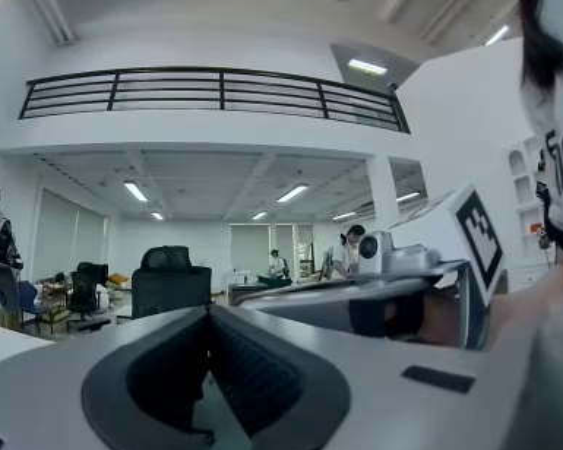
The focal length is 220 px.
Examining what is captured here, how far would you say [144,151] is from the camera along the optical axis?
2.437m

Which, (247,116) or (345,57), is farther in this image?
(345,57)

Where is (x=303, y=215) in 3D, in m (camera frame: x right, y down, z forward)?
(0.602, -0.256, 6.230)

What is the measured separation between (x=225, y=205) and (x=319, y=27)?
414.1 centimetres

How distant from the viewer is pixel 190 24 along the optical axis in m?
2.384

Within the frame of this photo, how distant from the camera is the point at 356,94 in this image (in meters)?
3.255

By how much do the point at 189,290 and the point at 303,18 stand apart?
4152 mm

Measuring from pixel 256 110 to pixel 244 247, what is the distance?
3.490 metres

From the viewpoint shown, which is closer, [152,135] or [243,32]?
[152,135]

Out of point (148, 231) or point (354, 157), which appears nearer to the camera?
point (354, 157)

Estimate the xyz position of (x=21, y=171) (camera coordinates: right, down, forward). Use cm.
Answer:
(-349.6, -68.5, 159.7)

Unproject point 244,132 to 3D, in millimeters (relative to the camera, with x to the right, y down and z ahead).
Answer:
(-356, -1004, 2249)

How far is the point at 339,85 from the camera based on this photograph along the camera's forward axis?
9.960 ft

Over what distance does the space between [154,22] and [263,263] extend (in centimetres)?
542.3

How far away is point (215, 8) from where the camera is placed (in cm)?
230.6

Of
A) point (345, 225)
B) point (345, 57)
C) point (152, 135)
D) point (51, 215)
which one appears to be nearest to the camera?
point (152, 135)

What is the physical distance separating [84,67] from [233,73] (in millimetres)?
2249

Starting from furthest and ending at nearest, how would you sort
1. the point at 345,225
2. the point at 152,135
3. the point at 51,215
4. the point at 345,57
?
1. the point at 345,225
2. the point at 345,57
3. the point at 51,215
4. the point at 152,135

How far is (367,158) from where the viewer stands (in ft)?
9.756

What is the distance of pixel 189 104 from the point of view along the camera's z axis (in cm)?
227.2

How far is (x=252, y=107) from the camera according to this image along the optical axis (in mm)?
2551

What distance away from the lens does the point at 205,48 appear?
2486 mm

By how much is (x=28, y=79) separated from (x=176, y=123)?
2646 mm
